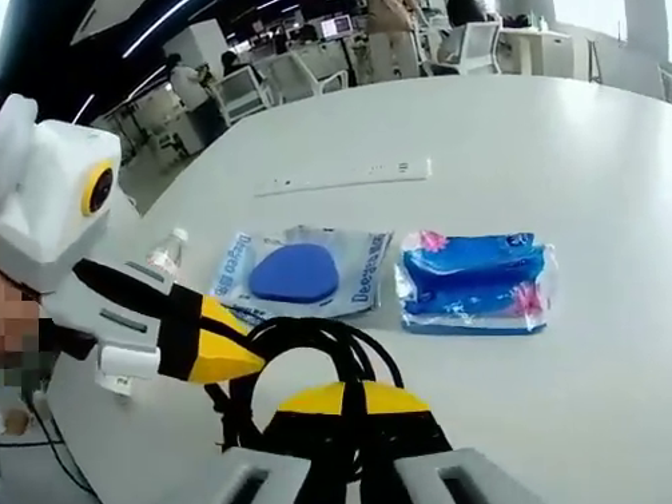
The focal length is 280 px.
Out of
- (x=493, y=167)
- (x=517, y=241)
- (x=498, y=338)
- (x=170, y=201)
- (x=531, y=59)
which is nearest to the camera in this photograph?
(x=498, y=338)

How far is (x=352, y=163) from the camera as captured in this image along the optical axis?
453 millimetres

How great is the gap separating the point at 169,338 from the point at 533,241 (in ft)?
0.991

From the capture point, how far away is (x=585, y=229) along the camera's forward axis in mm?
223

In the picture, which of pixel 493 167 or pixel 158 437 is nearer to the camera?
pixel 158 437

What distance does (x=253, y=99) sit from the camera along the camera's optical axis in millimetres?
2473

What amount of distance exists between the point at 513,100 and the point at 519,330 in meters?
0.568

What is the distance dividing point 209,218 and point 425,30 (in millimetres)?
2911

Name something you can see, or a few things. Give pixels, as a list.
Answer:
- white bench (653, 385)

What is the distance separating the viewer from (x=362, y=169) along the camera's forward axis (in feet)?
1.409

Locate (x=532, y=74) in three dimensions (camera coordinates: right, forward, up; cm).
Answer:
(221.5, 214.4, 205.9)

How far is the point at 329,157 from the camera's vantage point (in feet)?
1.622

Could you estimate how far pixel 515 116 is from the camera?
428mm

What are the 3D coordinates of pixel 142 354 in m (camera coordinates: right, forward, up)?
(-0.088, 0.099, -0.046)

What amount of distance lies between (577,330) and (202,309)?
0.287 metres

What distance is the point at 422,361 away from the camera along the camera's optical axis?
20.6 centimetres

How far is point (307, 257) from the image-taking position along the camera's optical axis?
31.1 centimetres

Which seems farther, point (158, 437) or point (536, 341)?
point (158, 437)
